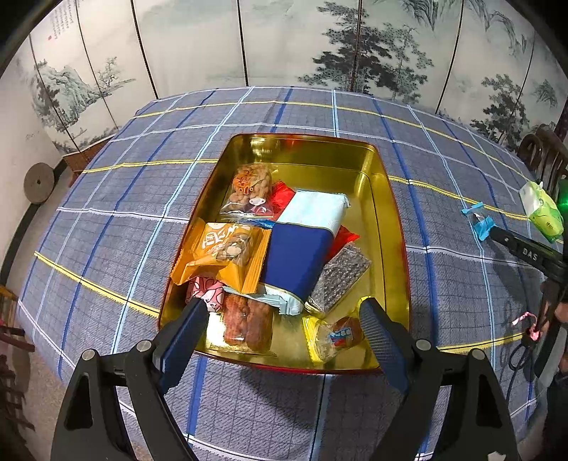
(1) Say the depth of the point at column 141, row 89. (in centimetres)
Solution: 78.5 cm
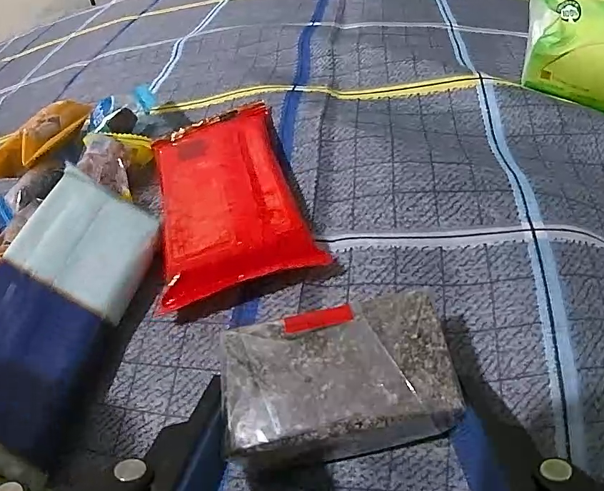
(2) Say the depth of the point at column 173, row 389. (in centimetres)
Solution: 13.5 cm
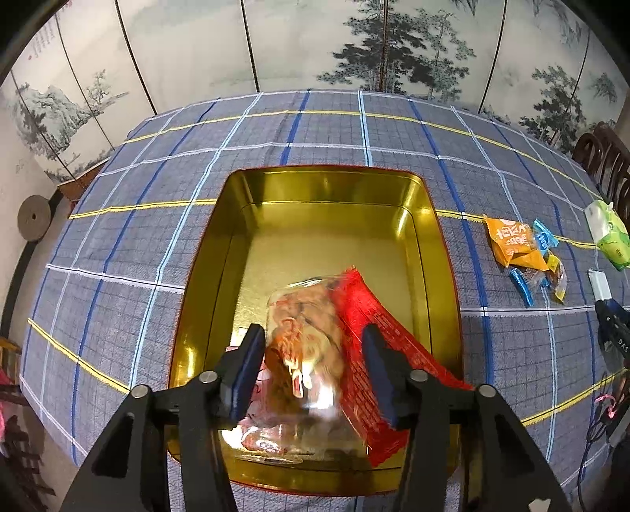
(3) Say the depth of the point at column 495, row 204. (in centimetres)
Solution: 23.6 cm
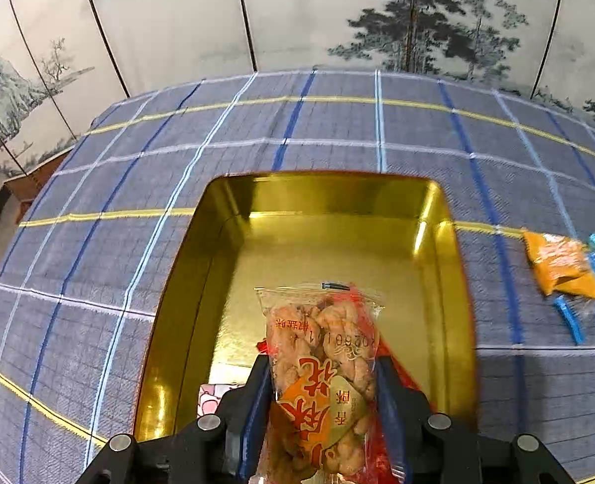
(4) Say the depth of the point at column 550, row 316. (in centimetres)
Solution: 17.4 cm
